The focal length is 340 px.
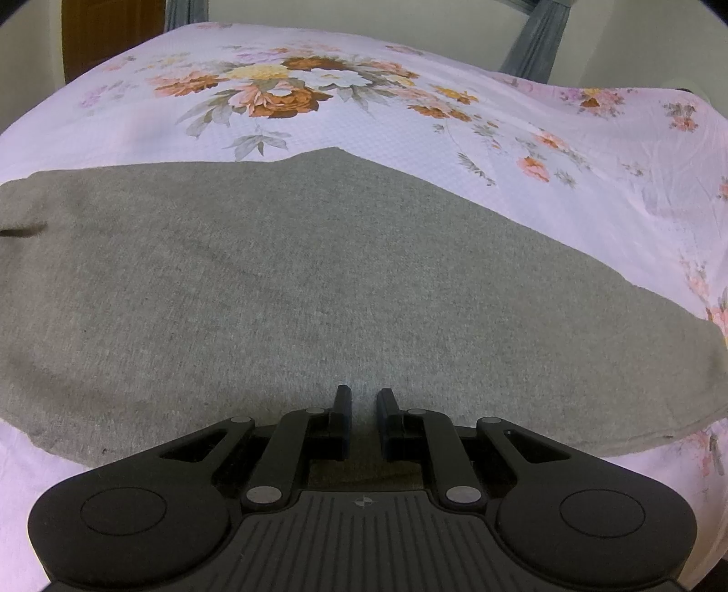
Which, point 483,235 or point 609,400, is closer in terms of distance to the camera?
point 609,400

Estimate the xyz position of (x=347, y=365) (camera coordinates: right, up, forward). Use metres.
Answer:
(-0.008, -0.025, 0.167)

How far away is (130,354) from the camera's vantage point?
0.457ft

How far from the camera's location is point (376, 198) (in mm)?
247

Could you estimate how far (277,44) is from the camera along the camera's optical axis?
59.8 centimetres

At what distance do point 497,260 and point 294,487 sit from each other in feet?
0.75

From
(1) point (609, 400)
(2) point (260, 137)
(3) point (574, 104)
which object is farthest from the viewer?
(3) point (574, 104)

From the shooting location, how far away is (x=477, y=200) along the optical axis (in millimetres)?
310

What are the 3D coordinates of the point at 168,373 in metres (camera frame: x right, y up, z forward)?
(-0.093, -0.028, 0.140)

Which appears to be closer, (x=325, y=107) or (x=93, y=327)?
(x=93, y=327)

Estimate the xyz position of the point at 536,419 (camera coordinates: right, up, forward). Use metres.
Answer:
(0.101, -0.061, 0.174)

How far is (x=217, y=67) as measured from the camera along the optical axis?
43.1 cm

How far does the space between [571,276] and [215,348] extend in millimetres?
281

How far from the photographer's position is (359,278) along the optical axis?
0.20 metres

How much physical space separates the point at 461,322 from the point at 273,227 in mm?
131

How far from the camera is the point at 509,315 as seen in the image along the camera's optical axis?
0.706ft

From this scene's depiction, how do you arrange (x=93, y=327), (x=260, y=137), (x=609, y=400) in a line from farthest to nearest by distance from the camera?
(x=260, y=137) > (x=609, y=400) > (x=93, y=327)

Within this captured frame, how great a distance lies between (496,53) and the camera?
1402 mm

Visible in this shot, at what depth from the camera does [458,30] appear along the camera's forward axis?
1309 mm

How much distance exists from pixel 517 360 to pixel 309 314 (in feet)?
0.42

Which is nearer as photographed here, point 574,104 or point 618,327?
point 618,327

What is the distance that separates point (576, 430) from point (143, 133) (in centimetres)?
47.3

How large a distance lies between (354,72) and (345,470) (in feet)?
2.03
